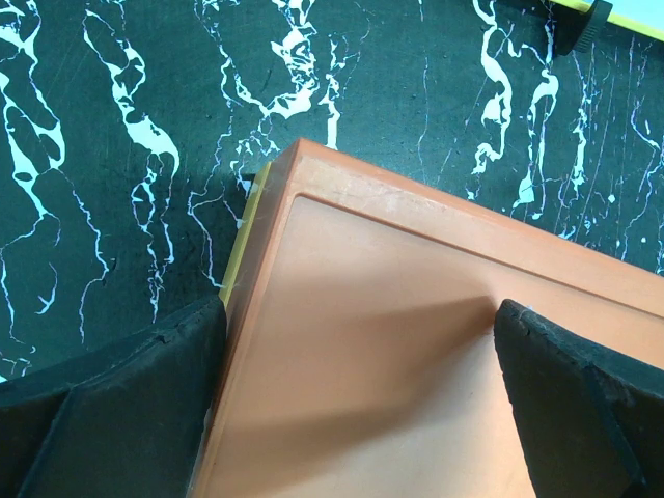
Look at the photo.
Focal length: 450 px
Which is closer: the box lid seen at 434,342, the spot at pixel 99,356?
spot at pixel 99,356

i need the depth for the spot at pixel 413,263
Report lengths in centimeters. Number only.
14

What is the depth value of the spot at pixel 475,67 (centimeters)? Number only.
29

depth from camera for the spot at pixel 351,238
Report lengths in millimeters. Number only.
131

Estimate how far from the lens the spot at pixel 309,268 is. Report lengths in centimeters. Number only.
13

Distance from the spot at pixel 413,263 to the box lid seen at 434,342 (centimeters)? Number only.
3

